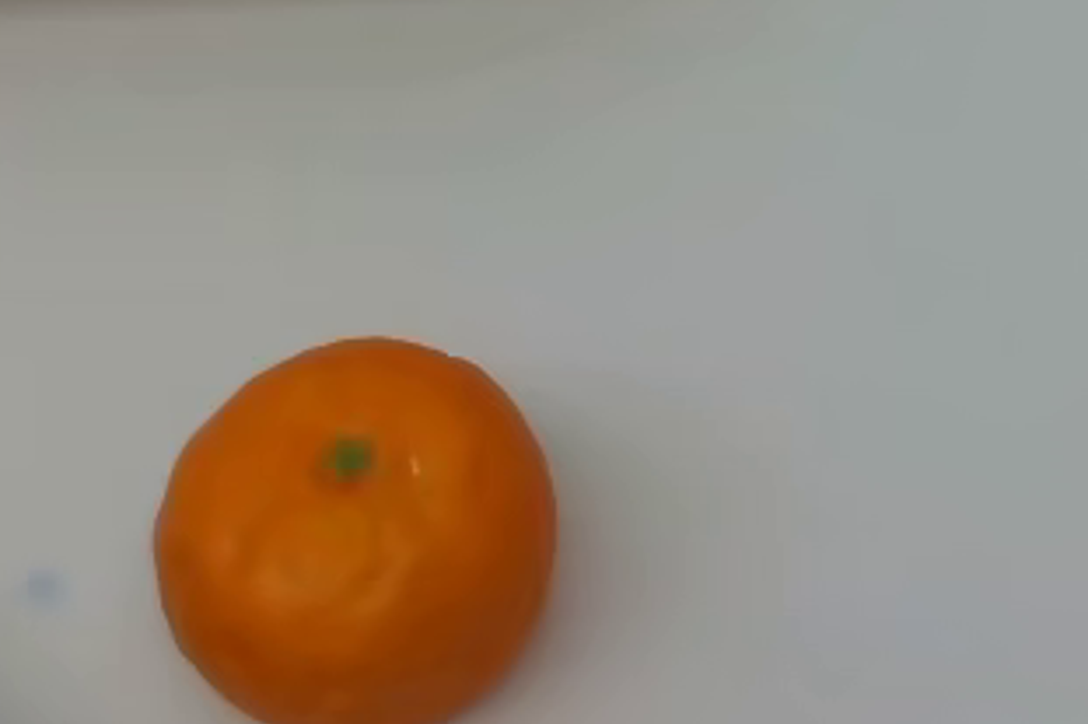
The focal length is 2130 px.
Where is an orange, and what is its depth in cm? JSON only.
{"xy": [355, 536], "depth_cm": 37.1}
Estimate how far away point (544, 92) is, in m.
0.51
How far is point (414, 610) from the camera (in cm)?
36.9
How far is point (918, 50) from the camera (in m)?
0.52
